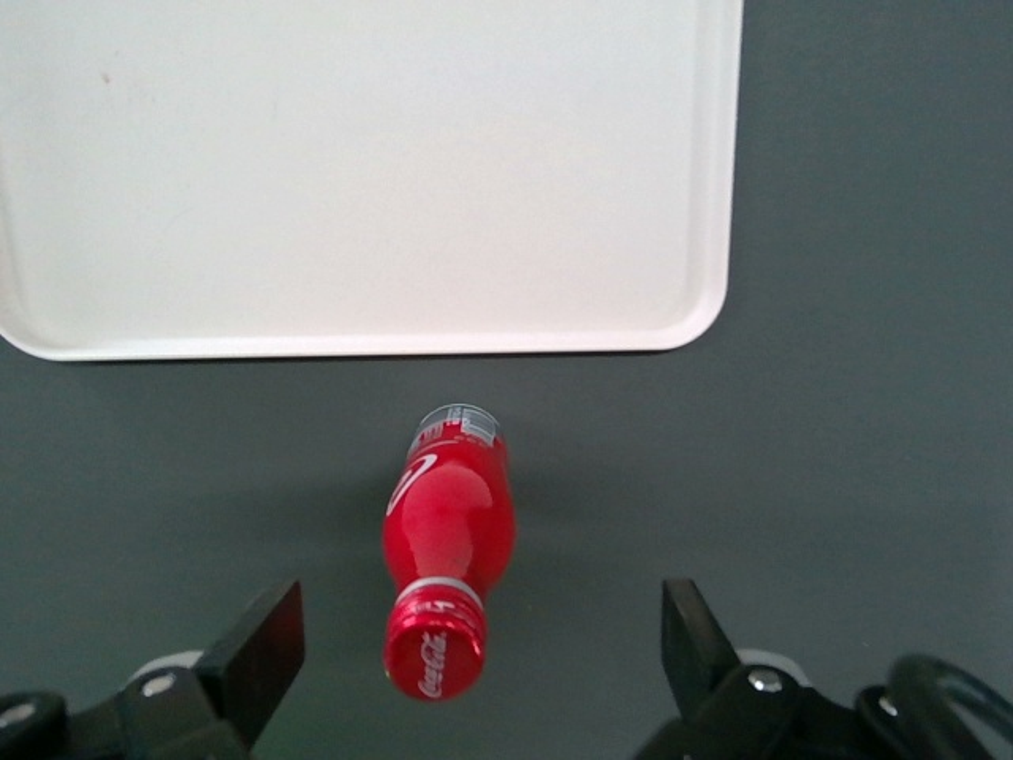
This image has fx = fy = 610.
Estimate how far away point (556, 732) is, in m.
0.384
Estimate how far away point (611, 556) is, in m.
0.360
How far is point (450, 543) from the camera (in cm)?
20.2
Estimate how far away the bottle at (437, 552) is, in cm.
22.4
